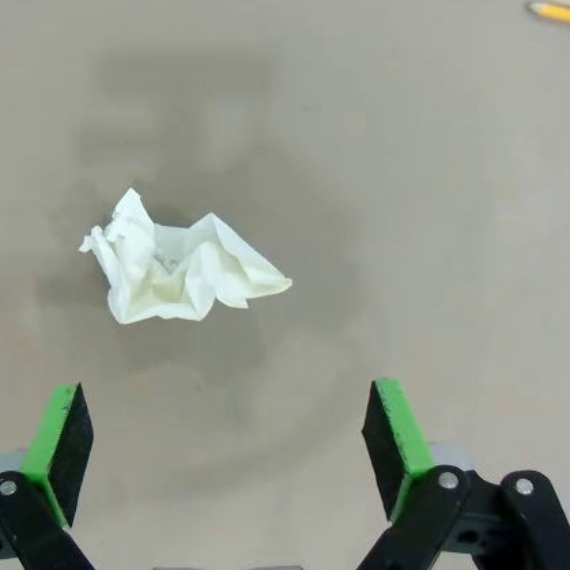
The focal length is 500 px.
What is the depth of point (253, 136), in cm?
22.3
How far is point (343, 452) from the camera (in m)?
0.264
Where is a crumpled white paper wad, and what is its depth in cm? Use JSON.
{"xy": [180, 270], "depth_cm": 21.8}
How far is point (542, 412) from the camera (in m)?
0.281
